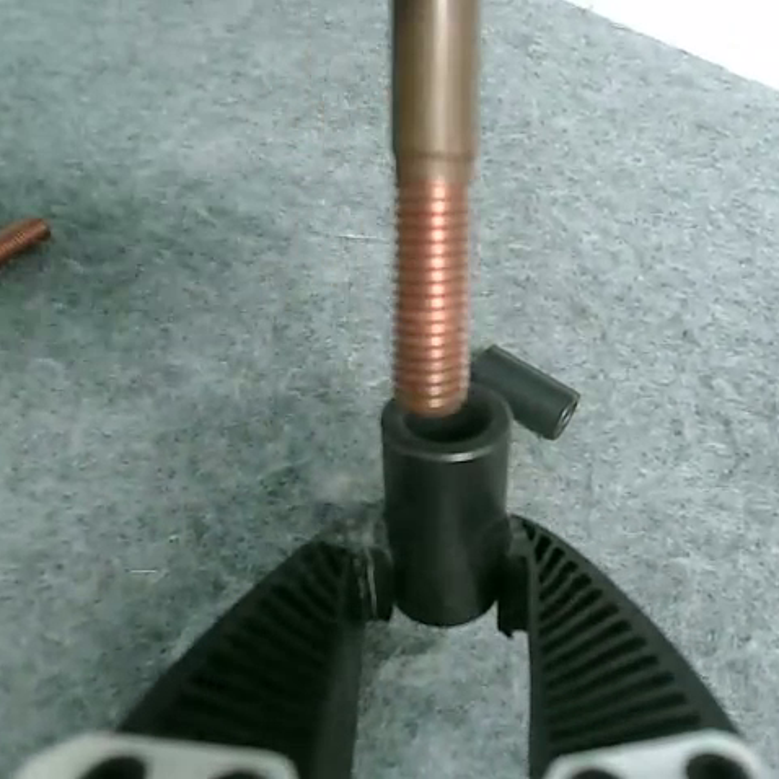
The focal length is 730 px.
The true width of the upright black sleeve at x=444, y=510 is 18 mm.
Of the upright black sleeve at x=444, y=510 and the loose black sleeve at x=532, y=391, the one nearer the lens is the upright black sleeve.
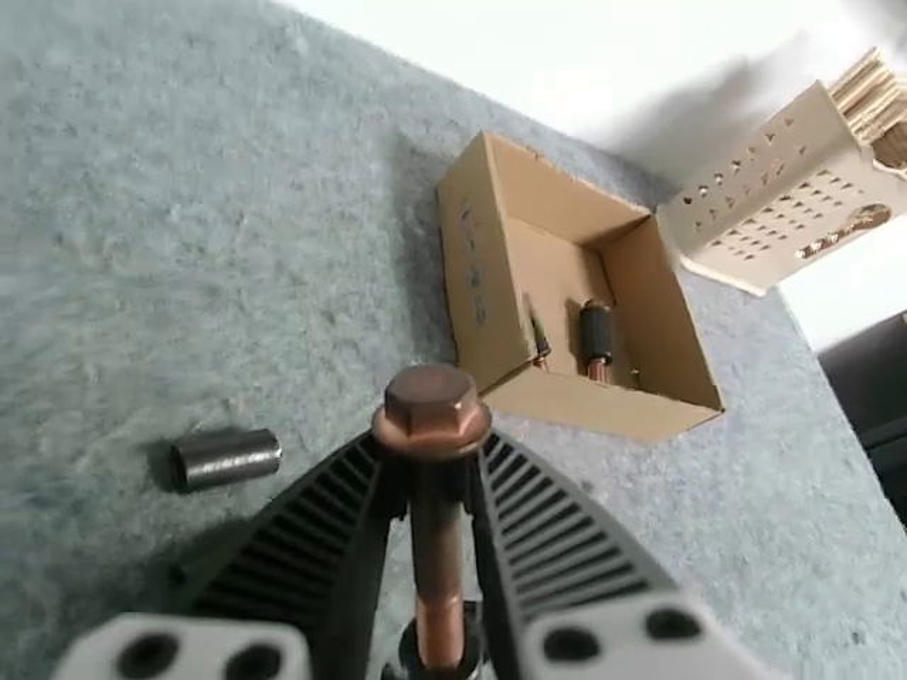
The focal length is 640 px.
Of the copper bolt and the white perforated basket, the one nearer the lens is the copper bolt.
